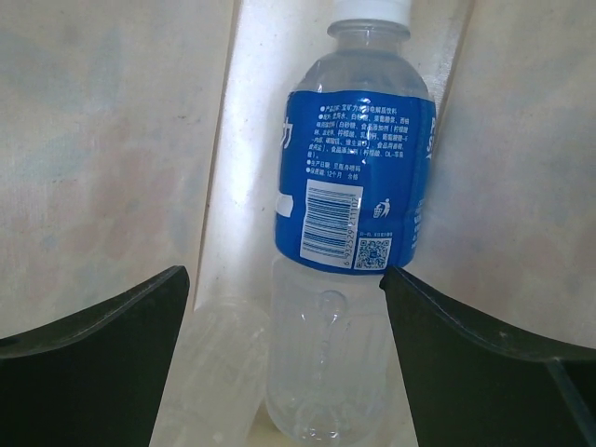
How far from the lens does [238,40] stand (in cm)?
18.2

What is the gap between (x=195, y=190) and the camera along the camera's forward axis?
202 millimetres

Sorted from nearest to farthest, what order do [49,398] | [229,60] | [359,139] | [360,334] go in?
1. [49,398]
2. [359,139]
3. [360,334]
4. [229,60]

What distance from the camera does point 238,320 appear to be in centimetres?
21.0

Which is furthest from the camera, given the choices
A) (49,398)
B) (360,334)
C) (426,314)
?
(360,334)

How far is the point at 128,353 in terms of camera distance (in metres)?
0.098

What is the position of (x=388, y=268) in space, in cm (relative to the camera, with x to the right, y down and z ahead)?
(3.5, 1.6, 14.3)

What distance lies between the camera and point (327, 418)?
171 millimetres

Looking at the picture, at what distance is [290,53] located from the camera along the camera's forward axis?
180 mm

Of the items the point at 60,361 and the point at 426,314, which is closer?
the point at 60,361

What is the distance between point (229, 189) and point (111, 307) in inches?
4.66

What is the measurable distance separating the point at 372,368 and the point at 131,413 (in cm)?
11.0

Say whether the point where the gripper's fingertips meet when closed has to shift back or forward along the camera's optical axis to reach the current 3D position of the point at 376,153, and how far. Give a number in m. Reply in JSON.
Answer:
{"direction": "back", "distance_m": 0.018}

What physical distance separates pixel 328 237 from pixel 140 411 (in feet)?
0.280

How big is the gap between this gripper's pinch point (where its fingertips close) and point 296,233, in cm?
1.7

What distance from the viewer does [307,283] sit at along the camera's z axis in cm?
15.9

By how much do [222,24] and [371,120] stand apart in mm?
100

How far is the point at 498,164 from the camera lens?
0.180 m

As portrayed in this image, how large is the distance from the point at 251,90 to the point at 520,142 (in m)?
0.136

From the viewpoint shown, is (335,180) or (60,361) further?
(335,180)

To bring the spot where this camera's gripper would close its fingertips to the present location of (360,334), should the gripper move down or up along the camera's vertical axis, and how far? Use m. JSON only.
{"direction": "down", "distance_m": 0.029}

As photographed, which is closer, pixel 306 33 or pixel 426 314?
pixel 426 314

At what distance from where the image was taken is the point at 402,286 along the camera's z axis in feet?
0.406

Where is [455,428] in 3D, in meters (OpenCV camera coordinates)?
(0.035, 0.046, 0.082)

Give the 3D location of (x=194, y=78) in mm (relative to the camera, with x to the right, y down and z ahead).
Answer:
(-52, -73, 178)

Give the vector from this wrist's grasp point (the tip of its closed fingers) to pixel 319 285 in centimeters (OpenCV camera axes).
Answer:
(1.5, 0.6, 0.7)

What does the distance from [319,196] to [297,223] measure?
0.016 meters
